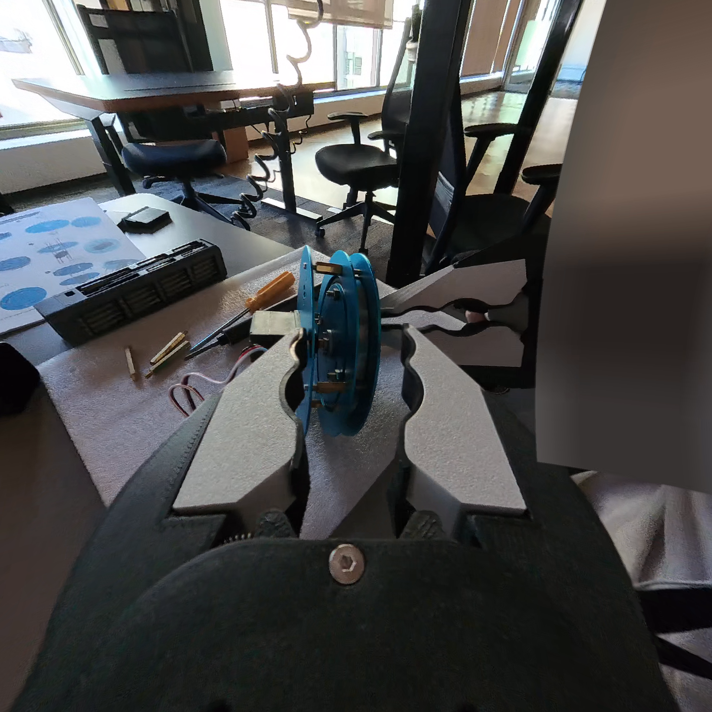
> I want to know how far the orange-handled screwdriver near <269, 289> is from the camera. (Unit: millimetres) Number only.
321
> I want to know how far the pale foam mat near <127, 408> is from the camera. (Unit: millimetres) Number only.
232
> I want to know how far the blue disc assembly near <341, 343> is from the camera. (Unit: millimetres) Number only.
156
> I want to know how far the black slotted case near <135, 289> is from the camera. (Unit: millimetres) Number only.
295
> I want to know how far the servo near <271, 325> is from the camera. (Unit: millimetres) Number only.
177
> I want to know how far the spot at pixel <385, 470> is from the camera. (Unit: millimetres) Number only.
205
